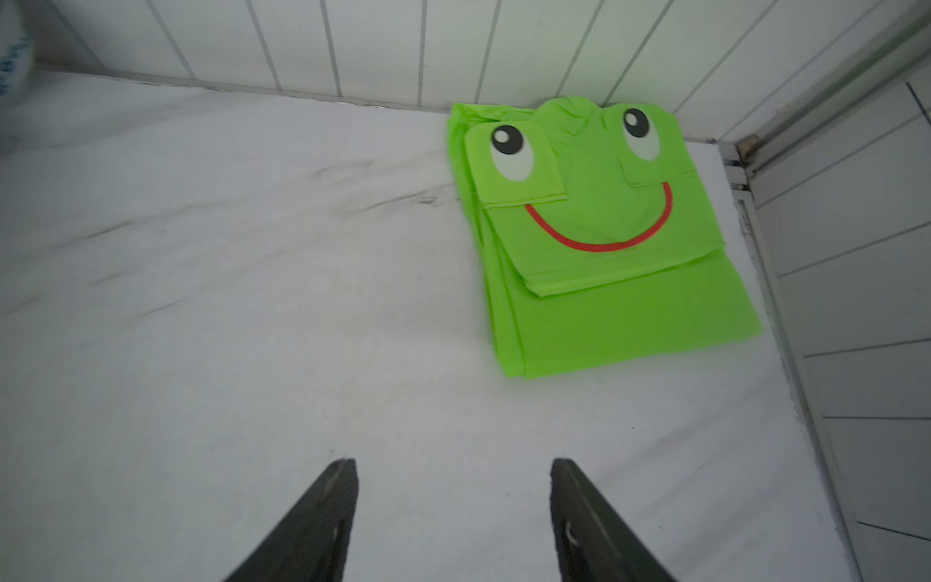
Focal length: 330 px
In the approach direction, what's the distance between the fingertips and the folded raincoat (cm)?
Answer: about 20.6 cm
The folded raincoat is to the right of the end effector, true? Reply YES or NO.
Answer: YES
how far ahead of the gripper tips is the metal rail along its axis
I need it in cm.
Answer: about 25.3 cm
Left or right: where is the metal rail relative to the jaws?
Answer: right
